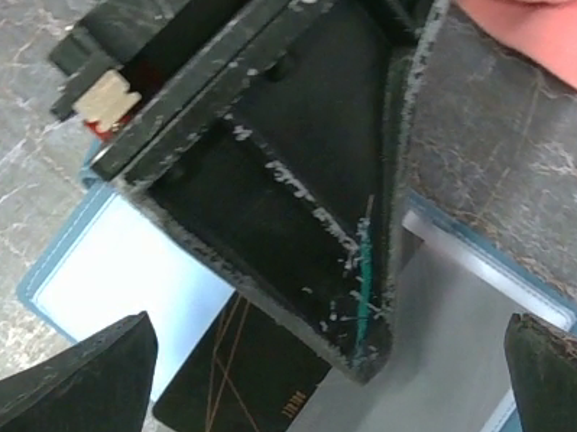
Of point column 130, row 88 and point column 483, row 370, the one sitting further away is point column 483, row 370.
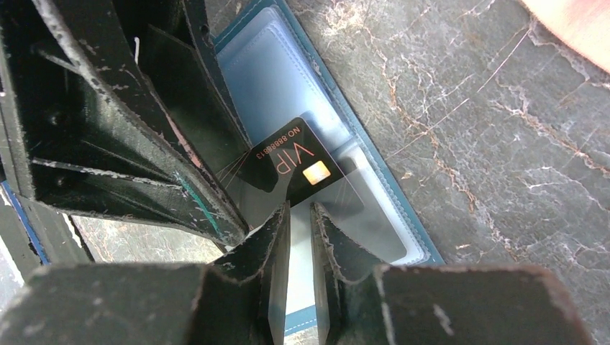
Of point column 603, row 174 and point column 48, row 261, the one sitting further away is point column 48, row 261.
